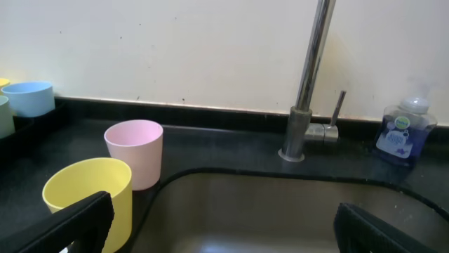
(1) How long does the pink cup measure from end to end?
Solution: Around 0.10m.
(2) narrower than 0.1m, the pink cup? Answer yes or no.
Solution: Yes.
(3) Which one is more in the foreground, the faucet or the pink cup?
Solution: The pink cup.
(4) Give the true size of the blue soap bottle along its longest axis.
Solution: Around 0.13m.
